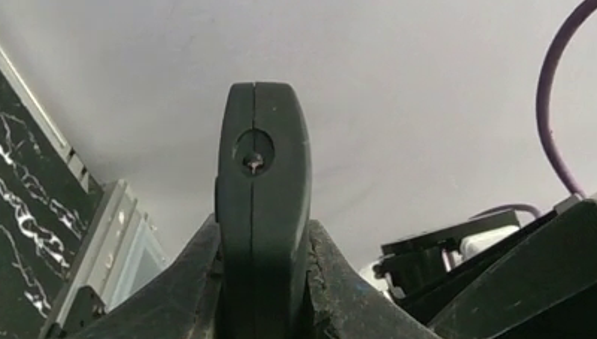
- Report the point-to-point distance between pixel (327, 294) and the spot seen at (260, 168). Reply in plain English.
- 2.1 centimetres
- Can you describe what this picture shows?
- A dark plastic object with a seam and a recessed screw hole stands between dark, worn gripper fingers in front of a pale surface, with a black-and-white marbled panel on the left and black parts and a purple cable on the right.
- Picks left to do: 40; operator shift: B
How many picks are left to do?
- There are 40 picks left to do.
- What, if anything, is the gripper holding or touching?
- It appears to be holding a dark plastic object with a seam down the middle.
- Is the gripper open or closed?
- Closed on something
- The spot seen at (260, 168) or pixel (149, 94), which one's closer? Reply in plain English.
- Looks like the spot seen at (260, 168).
